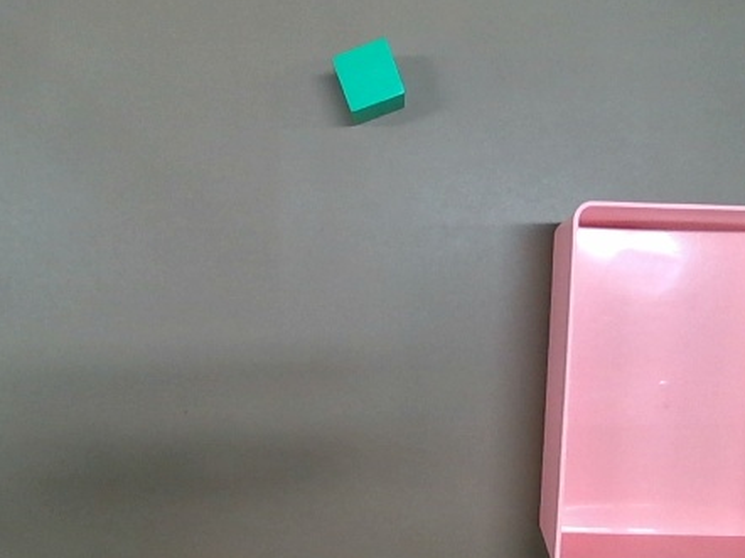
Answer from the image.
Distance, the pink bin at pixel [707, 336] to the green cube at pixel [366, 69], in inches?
Approximately 15.5 in.
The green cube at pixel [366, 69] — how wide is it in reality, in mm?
Approximately 48 mm.
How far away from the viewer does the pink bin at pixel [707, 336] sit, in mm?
Approximately 612 mm.
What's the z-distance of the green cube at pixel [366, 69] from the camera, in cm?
Approximately 54.1 cm.
